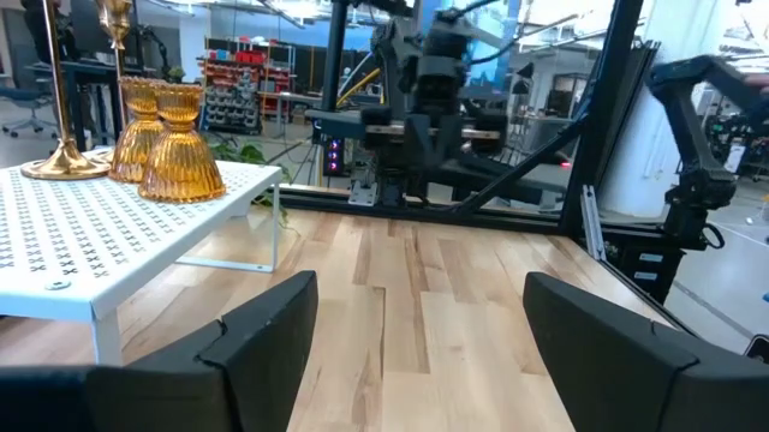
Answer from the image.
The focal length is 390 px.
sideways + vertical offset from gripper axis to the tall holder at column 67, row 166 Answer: 13.3 inches to the left, then 1.1 inches down
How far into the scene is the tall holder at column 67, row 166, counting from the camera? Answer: roughly 15.4 inches
